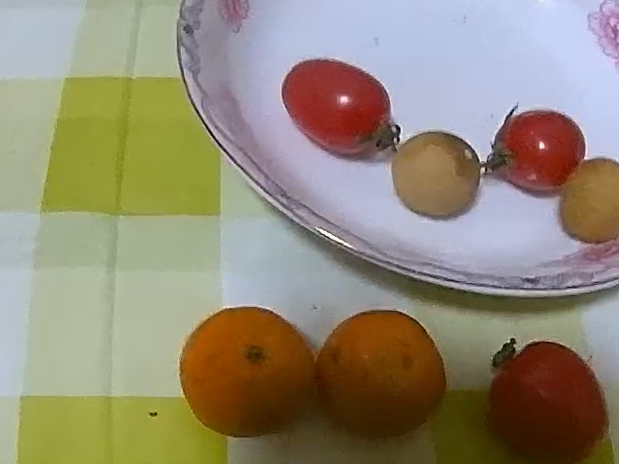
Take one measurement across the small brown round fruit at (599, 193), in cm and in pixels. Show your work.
Real size ≈ 2.5 cm
Edges: (599, 158), (599, 243)
Size in pixels = 243 − 158 = 85 px
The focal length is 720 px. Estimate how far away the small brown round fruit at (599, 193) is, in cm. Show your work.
Depth = focal length × real size ÷ size in pixels = 720 × 2.5 ÷ 85 = 21.2 cm
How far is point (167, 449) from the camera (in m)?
0.171
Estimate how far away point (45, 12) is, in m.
0.220
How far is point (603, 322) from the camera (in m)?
0.225
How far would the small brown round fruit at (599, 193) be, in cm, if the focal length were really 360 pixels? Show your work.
Depth = focal length × real size ÷ size in pixels = 360 × 2.5 ÷ 85 = 10.6 cm
